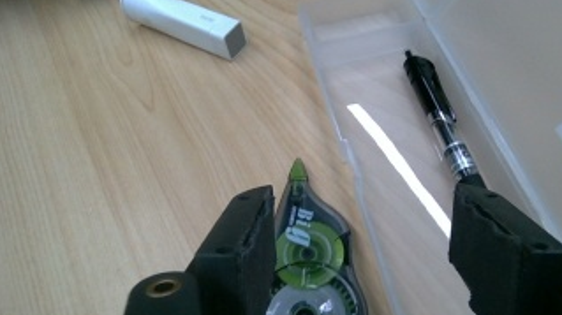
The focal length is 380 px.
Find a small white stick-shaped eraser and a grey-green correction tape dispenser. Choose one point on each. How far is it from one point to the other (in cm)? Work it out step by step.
Small white stick-shaped eraser: at (180, 20), depth: about 24.3 cm
Grey-green correction tape dispenser: at (307, 310), depth: about 15.4 cm
Difference across the image: about 17.9 cm
Depth difference = 24.3 - 15.4 = 8.9 cm
Distance = sqrt(difference across the image^2 + depth difference^2) = sqrt(17.9^2 + 8.9^2) = 20.0 cm
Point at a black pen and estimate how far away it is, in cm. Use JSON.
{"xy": [437, 122], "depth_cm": 20.3}
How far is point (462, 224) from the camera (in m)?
0.093
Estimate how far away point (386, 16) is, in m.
0.263
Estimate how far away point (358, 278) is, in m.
0.173
